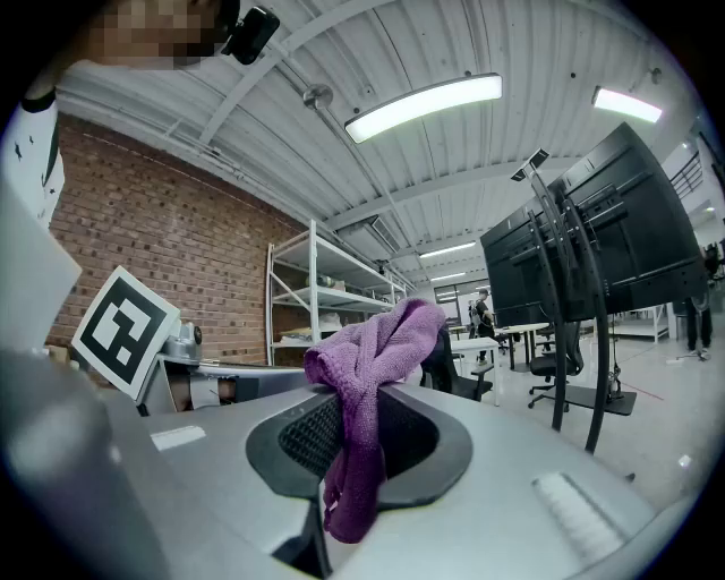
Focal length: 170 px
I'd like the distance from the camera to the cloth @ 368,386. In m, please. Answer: Roughly 0.1m
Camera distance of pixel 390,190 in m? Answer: Roughly 2.2m
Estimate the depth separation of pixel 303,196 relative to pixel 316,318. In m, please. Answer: Roughly 0.9m
